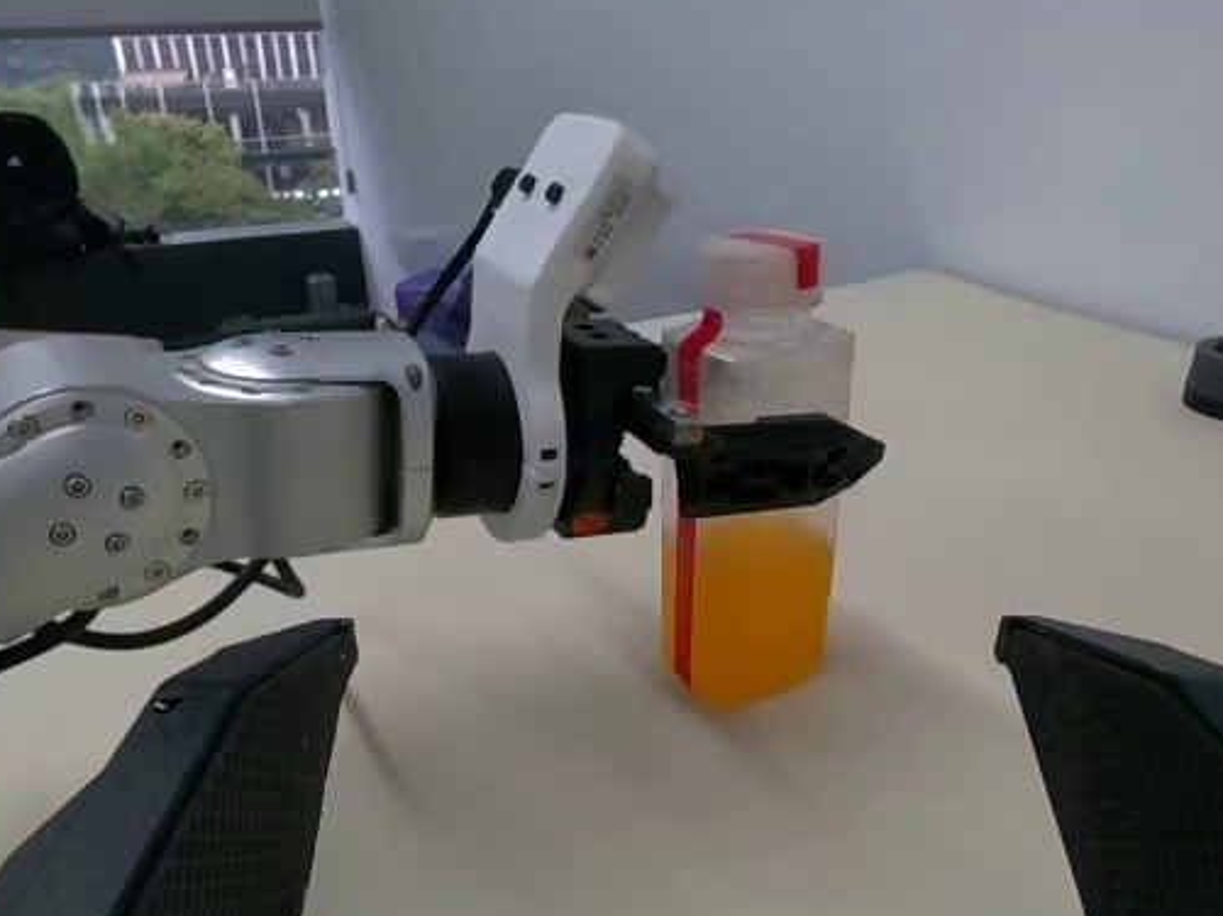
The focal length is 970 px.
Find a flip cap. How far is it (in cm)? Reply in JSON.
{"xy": [757, 269], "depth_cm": 27.6}
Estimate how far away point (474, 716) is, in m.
0.346
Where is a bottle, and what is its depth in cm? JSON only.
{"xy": [748, 580], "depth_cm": 32.3}
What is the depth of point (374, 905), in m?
0.276
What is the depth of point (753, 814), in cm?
30.0
